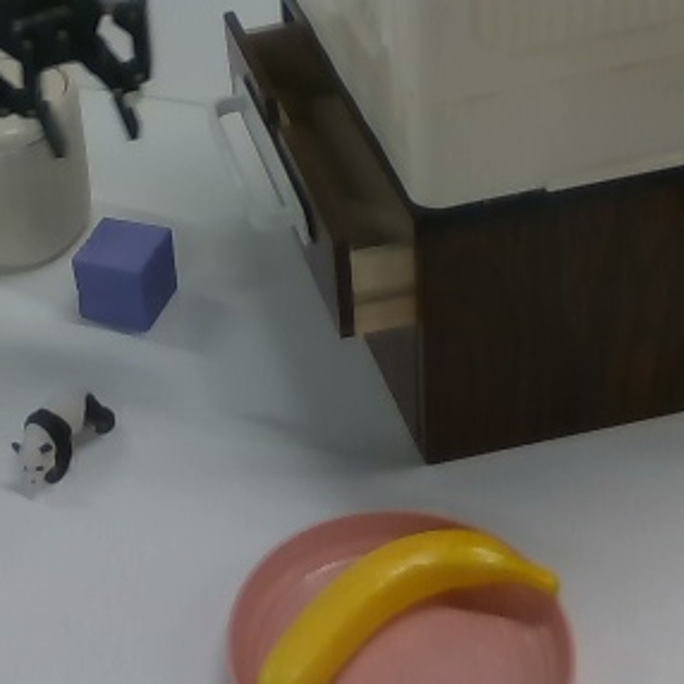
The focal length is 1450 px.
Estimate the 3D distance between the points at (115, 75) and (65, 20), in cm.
5.2
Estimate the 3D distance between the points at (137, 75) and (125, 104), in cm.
3.0
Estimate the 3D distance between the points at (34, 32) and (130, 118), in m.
0.093
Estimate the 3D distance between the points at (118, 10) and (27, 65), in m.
0.072
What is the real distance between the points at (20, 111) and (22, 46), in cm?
6.1
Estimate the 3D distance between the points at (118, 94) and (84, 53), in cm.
4.1
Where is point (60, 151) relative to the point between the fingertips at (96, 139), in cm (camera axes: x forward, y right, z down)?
-0.3, -2.5, 0.8
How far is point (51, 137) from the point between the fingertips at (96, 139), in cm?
3.4
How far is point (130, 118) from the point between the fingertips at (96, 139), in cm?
3.6
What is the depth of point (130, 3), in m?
0.943
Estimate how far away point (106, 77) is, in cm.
97.5
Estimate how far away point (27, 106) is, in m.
0.994
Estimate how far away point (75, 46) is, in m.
0.957
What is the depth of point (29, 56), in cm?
96.2
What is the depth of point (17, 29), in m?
0.959
